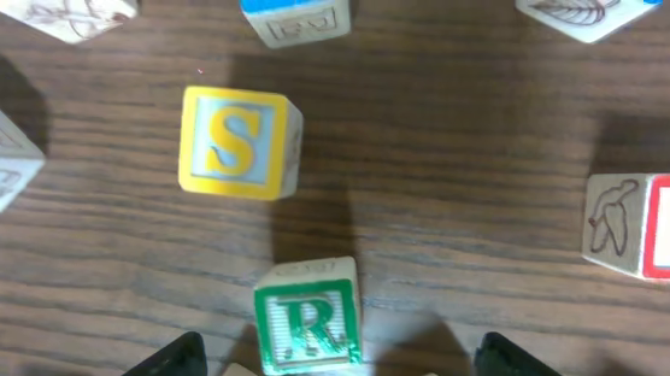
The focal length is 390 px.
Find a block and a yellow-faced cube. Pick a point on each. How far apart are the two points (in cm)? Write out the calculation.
Block: at (306, 293), depth ≈ 11.5 cm
Yellow-faced cube: at (242, 124), depth ≈ 11.1 cm
Difference in the image plane ≈ 5.2 cm
Depth difference = 11.5 - 11.1 = 0.4 cm
Total distance = sqrt(difference in the image plane^2 + depth difference^2) = sqrt(5.2^2 + 0.4^2) = 5.2 cm
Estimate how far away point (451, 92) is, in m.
0.135
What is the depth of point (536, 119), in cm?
13.5
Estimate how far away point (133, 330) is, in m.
0.151
